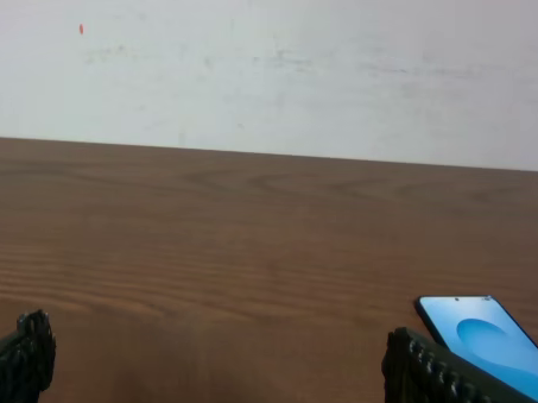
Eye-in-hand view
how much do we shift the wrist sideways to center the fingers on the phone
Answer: Roughly 21.1 cm right.
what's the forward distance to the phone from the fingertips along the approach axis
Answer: Looks like 17.6 cm.
